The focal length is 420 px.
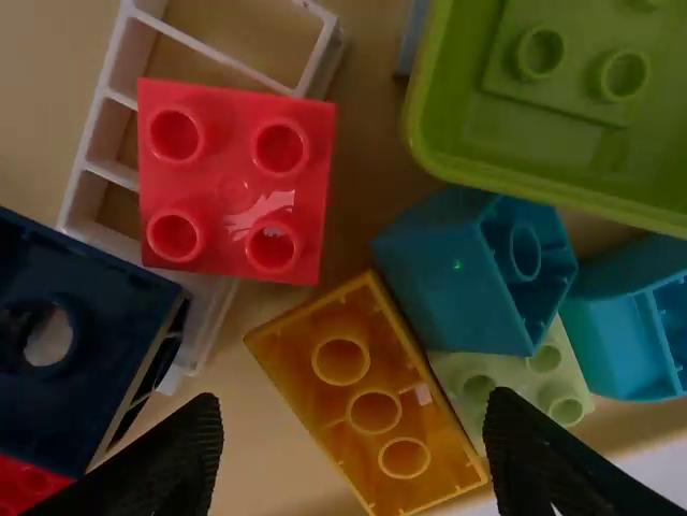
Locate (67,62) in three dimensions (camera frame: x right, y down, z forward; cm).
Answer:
(-6.8, -4.7, 9.9)

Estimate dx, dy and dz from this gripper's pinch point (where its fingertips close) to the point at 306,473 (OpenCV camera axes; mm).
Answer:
(-15, 34, 39)

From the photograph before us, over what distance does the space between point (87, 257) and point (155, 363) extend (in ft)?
0.085

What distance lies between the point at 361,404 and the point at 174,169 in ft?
0.213

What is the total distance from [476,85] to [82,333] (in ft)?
0.273

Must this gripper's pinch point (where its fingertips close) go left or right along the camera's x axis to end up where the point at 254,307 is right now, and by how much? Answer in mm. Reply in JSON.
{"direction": "left", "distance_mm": 28}

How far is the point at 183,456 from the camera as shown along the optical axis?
0.074 m

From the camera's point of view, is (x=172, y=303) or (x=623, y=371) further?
(x=623, y=371)

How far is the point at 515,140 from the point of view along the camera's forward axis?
3.35 inches

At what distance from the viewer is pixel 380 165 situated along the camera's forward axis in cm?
10.6

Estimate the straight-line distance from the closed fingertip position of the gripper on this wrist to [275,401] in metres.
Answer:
0.040

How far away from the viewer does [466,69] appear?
7.6 centimetres

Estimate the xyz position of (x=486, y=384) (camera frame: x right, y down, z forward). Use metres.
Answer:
(0.032, 0.029, 0.099)

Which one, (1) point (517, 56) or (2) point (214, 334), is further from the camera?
(2) point (214, 334)

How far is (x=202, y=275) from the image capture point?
10.2 centimetres

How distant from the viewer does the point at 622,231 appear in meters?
0.110

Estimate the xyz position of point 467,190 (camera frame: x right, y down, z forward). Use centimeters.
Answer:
(2.6, -1.6, 9.6)

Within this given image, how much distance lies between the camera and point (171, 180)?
7.0 cm

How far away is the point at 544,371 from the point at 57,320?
0.332 ft

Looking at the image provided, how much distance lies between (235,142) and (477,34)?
4.7cm

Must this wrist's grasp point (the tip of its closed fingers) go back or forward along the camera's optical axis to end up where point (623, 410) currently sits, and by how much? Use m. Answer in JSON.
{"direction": "forward", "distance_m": 0.032}

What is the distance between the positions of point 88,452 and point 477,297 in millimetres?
75

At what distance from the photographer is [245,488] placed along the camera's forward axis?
0.446 ft

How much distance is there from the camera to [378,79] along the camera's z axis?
10.0cm
